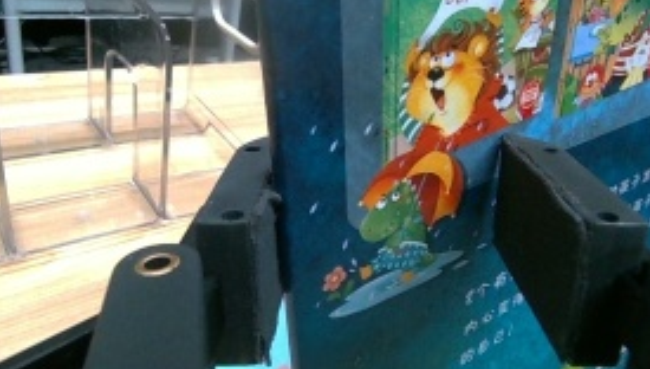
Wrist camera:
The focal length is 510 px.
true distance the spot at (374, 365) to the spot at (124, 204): 10.4 inches
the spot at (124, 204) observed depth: 13.0 inches
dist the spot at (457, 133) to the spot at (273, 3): 1.7 inches
